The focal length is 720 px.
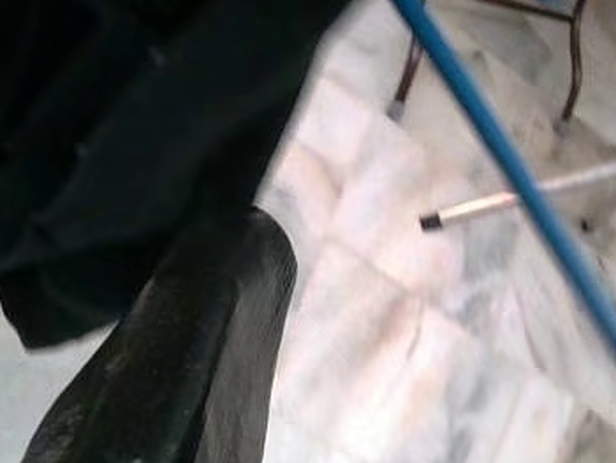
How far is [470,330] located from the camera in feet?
3.743

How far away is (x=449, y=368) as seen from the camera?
1093 millimetres

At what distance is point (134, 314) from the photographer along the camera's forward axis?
2.77 inches

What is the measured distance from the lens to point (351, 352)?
1.008 metres

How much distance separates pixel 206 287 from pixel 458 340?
1.090m

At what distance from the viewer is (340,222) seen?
107.2 centimetres

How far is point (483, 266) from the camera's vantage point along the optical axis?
1207 millimetres

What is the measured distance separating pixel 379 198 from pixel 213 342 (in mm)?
1073

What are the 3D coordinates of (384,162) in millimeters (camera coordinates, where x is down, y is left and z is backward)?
(-112, -127, -1161)

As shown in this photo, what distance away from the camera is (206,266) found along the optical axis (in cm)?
7.6

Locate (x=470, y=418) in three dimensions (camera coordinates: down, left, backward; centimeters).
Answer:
(28.6, -25.1, -108.3)

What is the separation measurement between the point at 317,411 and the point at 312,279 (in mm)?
182

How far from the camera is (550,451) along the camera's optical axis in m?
1.149

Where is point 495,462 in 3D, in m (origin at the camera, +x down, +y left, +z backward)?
(0.354, -0.289, -1.082)

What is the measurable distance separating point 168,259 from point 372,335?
0.978 meters

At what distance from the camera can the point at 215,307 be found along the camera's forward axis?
0.070m

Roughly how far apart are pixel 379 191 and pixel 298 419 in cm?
38.9

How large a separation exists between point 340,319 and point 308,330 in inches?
2.25
